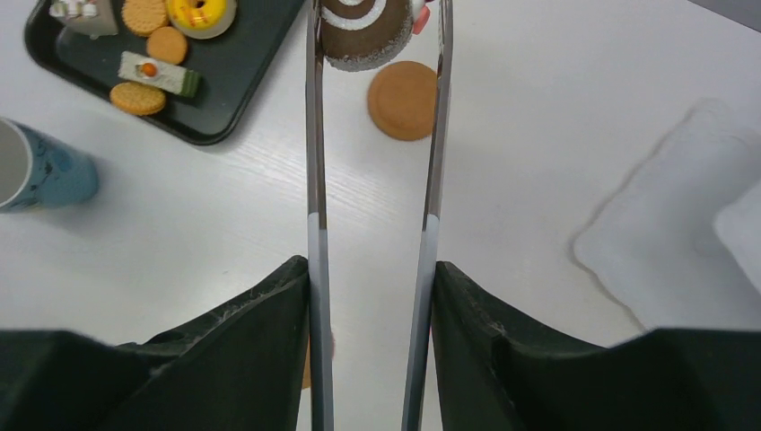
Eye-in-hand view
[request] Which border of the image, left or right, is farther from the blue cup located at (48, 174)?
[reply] right
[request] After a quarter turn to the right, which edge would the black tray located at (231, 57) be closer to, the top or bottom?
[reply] top
